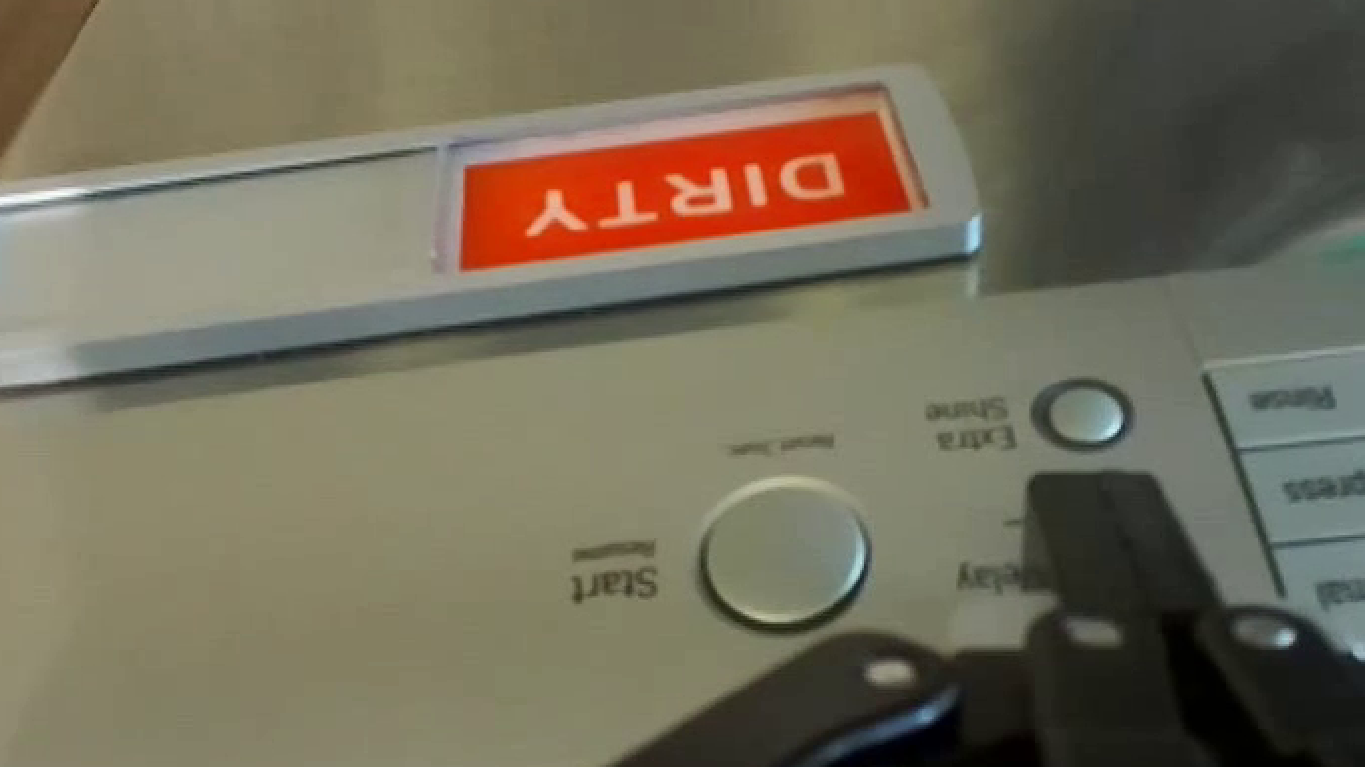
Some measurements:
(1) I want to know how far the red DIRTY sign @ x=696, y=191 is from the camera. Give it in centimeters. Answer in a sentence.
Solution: The red DIRTY sign @ x=696, y=191 sits 24.9 centimeters from the camera.
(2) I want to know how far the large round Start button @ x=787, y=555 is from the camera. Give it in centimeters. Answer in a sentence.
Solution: The large round Start button @ x=787, y=555 sits 18.3 centimeters from the camera.
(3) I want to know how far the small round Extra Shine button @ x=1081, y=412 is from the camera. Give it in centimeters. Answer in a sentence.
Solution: The small round Extra Shine button @ x=1081, y=412 sits 19.6 centimeters from the camera.
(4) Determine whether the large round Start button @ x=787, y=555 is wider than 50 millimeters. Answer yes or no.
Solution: no
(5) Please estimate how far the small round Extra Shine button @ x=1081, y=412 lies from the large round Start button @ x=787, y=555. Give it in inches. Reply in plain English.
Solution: Straight-line distance, the small round Extra Shine button @ x=1081, y=412 to the large round Start button @ x=787, y=555: 1.8 inches.
